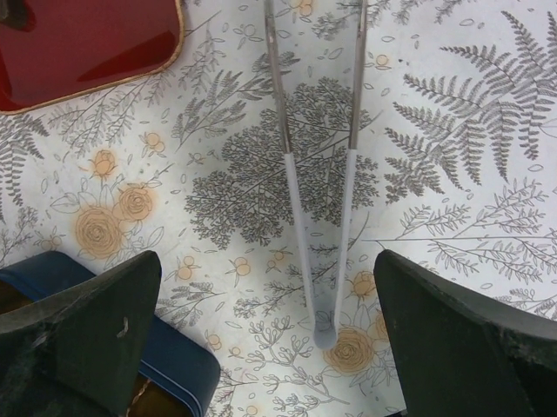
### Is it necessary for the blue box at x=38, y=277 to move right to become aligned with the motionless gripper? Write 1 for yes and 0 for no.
1

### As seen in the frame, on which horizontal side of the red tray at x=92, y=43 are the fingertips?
right

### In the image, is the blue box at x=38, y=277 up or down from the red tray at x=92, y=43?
down

